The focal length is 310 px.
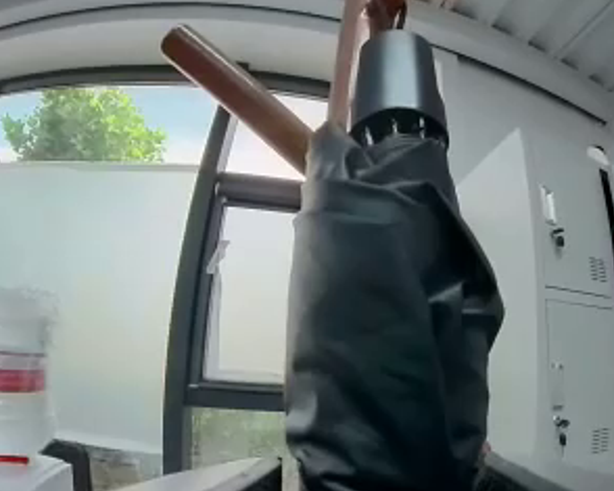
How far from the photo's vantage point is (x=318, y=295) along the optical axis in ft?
0.309

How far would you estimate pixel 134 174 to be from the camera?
4.714 ft

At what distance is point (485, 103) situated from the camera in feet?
4.383

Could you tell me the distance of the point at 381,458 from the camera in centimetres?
7.5

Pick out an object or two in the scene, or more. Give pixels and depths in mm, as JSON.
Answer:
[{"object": "peg", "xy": [234, 92], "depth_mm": 133}, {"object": "umbrella", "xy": [389, 381], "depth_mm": 80}]

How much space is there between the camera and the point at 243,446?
42.90 inches

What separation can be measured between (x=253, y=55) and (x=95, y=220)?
1056mm

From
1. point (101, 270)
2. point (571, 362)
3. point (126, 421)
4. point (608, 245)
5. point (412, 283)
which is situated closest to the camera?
point (412, 283)

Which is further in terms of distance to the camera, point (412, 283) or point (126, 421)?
point (126, 421)

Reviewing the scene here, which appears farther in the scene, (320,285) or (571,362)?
(571,362)

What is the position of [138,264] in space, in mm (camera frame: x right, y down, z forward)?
(-701, 60, 1301)

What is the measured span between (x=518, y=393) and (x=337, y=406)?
720 millimetres

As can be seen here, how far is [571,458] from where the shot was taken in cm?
44.4

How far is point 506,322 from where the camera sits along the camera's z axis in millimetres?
663

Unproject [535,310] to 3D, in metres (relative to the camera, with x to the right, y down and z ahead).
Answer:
(0.499, 0.129, 0.567)

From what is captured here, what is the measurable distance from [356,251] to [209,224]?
1.301 metres

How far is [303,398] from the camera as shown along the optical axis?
9.1 centimetres

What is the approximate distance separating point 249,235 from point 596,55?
6.968 feet
